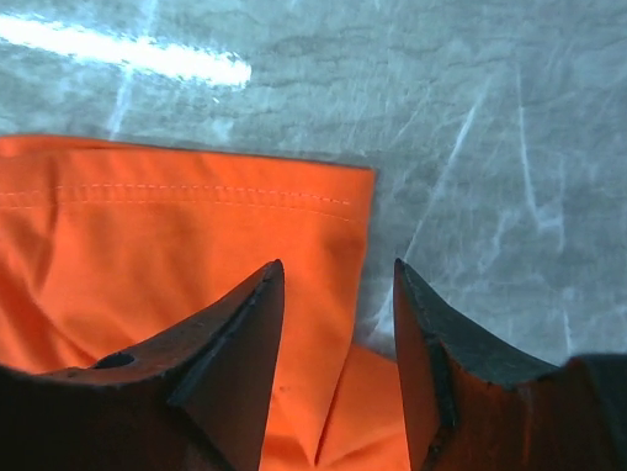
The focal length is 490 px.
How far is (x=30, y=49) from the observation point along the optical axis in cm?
16.9

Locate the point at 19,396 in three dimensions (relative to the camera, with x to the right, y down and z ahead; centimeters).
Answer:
(-2.4, 1.3, 4.2)

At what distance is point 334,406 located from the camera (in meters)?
0.180

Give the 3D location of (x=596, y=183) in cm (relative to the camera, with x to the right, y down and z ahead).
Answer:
(9.9, -1.8, 16.1)

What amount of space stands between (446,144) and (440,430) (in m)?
0.114

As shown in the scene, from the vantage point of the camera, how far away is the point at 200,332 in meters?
0.094

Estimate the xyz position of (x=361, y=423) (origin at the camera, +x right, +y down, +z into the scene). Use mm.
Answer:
(18, 69, 180)

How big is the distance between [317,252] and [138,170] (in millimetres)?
68

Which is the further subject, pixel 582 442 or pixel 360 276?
pixel 360 276

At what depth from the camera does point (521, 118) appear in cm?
15.7

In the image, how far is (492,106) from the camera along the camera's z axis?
0.514 ft

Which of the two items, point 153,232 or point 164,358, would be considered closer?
point 164,358

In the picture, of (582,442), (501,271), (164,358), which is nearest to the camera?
(582,442)

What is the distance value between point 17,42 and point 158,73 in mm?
49

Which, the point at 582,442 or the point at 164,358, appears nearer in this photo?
the point at 582,442

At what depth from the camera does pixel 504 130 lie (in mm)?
159

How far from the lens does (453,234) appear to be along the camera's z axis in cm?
17.2

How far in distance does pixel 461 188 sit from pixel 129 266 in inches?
4.76

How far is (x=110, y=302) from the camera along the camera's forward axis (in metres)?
0.178

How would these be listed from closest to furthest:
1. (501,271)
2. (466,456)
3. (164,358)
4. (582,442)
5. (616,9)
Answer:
(582,442) < (466,456) < (164,358) < (616,9) < (501,271)

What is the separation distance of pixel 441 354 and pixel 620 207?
12.4cm

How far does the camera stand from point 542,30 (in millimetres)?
147

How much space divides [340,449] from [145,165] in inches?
4.92
